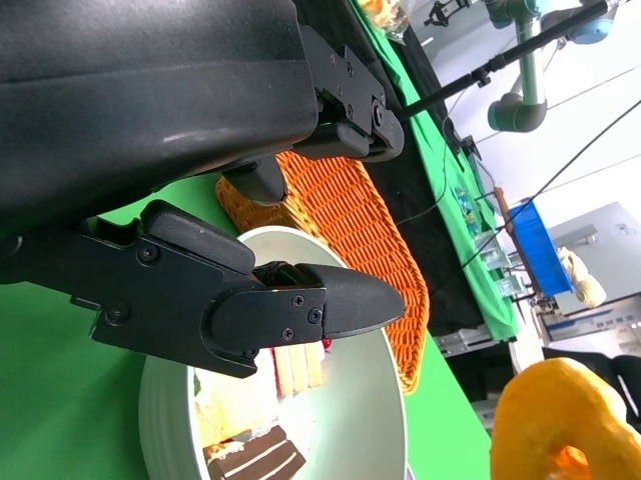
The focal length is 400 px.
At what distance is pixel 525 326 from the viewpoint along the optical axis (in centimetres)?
141.2

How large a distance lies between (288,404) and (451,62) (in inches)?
64.46

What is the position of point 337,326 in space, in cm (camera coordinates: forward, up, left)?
(9.1, -2.0, -0.2)

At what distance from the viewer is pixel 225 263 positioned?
0.082 metres

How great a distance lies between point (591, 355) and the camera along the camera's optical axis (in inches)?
72.86

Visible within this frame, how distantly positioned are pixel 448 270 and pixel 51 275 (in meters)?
0.996

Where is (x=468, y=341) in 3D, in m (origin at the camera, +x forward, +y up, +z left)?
(1.083, -0.278, -0.390)

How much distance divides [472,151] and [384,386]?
1420mm

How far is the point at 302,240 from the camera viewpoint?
0.275 metres

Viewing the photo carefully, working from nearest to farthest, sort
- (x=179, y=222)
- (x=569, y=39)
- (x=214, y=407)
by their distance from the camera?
(x=179, y=222) → (x=214, y=407) → (x=569, y=39)

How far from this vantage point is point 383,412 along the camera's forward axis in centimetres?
31.0

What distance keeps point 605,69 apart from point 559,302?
1.114 metres

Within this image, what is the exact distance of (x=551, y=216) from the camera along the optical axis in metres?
1.978

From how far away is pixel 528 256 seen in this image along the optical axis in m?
1.052

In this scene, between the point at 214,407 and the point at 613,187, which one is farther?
the point at 613,187

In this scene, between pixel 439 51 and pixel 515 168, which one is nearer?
pixel 439 51

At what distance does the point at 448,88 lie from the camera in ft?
2.573

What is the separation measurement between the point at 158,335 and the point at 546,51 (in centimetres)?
166.4

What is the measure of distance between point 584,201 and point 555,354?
759mm

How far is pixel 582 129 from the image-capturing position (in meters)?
1.741

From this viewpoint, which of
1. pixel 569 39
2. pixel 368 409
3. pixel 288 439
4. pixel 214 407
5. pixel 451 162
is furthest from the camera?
pixel 569 39

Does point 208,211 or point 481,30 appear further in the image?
point 481,30

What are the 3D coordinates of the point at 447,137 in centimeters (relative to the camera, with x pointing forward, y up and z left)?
(115.0, 30.4, -35.2)
